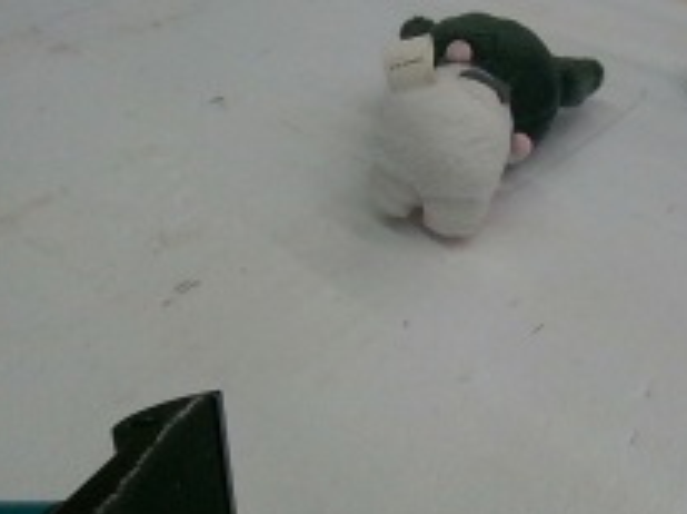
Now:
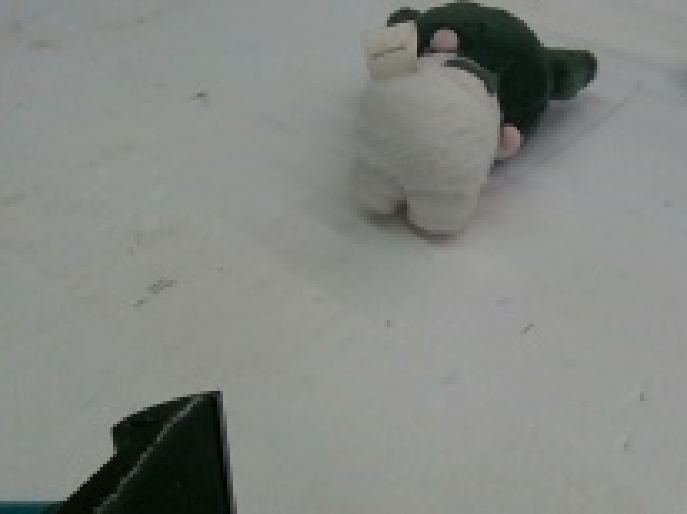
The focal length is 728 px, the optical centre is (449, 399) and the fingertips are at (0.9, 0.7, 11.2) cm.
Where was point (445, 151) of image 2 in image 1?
[460, 159]
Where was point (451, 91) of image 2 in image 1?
[466, 102]
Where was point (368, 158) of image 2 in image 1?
[385, 165]
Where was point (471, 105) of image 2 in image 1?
[485, 115]
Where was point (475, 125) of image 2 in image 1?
[488, 134]
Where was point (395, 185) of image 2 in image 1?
[411, 191]
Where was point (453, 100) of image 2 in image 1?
[468, 110]
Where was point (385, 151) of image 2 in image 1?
[402, 159]
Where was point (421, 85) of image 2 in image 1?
[438, 95]
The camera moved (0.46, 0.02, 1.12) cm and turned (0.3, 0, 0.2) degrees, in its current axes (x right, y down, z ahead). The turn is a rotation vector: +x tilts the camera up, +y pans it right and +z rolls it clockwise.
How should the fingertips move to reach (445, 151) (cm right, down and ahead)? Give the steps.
In image 1: (460, 159)
Lens distortion: small
Without the rotation = (460, 159) rotated by (-0.3, 0, -0.2) degrees = (459, 163)
Parallax in x = 459 − 445 = 14 px
Pixels from centre = 459 − 449 = 10 px
Depth = (focal length × move right − pixels from centre × move ahead) ÷ parallax = (728 × 0.46 − 10 × 1.12) ÷ 14 = (334.88 − 11.2) ÷ 14 = 323.68 ÷ 14 = 23.1 cm
Right of the camera = (x − centre x) × depth ÷ focal length = (445 − 449) × 23.1 ÷ 728 = -0.1 cm
Down from the camera = (y − centre y) × depth ÷ focal length = (151 − 399) × 23.1 ÷ 728 = -7.9 cm
From the fingertips = (right, down, depth) − fingertips = (-0.1, -7.9, 23.1) − (0.9, 0.7, 11.2) = (-1.0, -8.6, 11.9) cm
Would closing now pinch that exact spot? no
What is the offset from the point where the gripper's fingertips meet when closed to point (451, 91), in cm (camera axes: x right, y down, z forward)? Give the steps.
In image 1: (466, 102)
Lens distortion: small
Without the rotation = (466, 102) rotated by (-0.3, 0, -0.2) degrees = (465, 106)
Parallax in y = 106 − 91 = 15 px
Pixels from centre = 106 − 399 = -293 px
Depth = (focal length × move down − pixels from centre × move ahead) ÷ parallax = (728 × 0.02 − (-293) × 1.12) ÷ 15 = (14.56 − (-328.16)) ÷ 15 = 342.72 ÷ 15 = 22.8 cm
Right of the camera = (x − centre x) × depth ÷ focal length = (451 − 449) × 22.8 ÷ 728 = 0.1 cm
Down from the camera = (y − centre y) × depth ÷ focal length = (91 − 399) × 22.8 ÷ 728 = -9.6 cm
From the fingertips = (right, down, depth) − fingertips = (0.1, -9.6, 22.8) − (0.9, 0.7, 11.2) = (-0.8, -10.3, 11.6) cm
Would closing now pinch that exact spot? no
